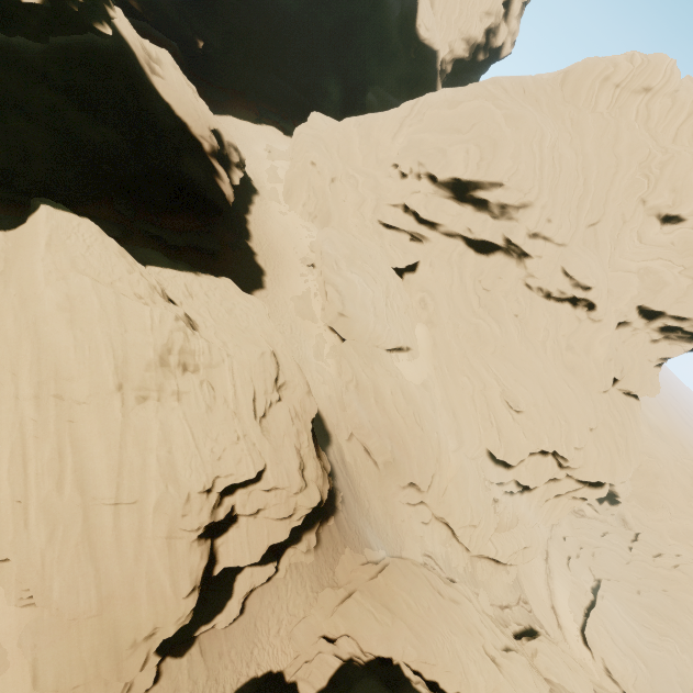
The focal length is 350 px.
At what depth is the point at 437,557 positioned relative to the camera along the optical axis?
32.3m

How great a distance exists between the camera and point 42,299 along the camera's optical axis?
11.8 meters

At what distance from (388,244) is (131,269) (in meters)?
28.4

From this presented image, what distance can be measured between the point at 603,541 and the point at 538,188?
175 feet

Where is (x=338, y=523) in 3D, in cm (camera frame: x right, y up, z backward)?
(-55, -1282, -2547)

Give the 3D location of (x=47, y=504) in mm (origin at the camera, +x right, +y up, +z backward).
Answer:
(-10039, -5320, -11836)

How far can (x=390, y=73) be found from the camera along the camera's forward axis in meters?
71.8

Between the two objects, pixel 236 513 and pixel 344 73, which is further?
pixel 344 73

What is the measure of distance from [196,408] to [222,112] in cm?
5564

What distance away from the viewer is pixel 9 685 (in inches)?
468

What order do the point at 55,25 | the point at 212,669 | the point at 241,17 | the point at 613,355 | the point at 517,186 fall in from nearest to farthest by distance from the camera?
1. the point at 55,25
2. the point at 212,669
3. the point at 517,186
4. the point at 613,355
5. the point at 241,17

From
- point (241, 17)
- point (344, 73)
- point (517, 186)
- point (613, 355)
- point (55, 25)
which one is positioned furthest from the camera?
point (344, 73)

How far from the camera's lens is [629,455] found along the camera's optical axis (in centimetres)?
3731

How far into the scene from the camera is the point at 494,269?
37.7m

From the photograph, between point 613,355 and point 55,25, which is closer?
point 55,25

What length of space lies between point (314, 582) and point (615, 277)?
130 feet

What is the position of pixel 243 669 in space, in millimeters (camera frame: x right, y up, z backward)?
(-4899, -15338, -16714)

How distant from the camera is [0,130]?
20411 mm

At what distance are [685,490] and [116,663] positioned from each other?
101557 mm

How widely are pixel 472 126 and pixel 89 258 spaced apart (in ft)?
111

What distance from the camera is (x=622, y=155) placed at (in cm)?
3558

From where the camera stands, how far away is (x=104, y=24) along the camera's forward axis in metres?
14.5

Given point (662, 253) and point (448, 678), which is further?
point (662, 253)
